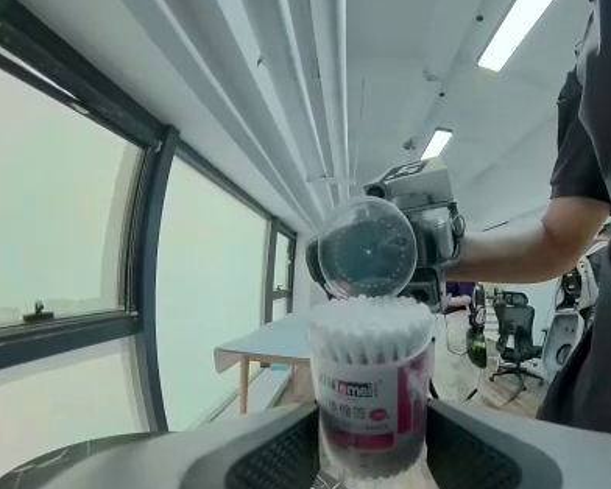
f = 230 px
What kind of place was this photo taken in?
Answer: An indoor office or workshop
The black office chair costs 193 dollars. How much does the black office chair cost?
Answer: The black office chair costs 193 dollars.
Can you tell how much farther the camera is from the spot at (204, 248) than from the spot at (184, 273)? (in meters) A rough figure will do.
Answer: 0.2 meters
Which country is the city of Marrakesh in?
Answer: Morocco
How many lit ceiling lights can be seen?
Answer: Two
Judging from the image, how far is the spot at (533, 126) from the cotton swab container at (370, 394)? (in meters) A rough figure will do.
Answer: 4.0 meters
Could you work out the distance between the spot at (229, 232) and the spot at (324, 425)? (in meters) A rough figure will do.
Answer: 2.0 meters
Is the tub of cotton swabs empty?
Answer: No
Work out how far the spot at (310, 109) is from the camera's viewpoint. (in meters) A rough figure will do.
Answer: 1.3 meters
